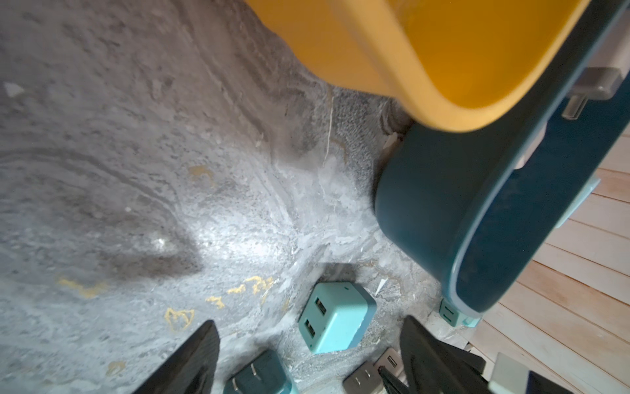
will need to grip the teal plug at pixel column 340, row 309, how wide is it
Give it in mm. roughly 49 mm
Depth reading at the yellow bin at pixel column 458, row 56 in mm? roughly 85 mm
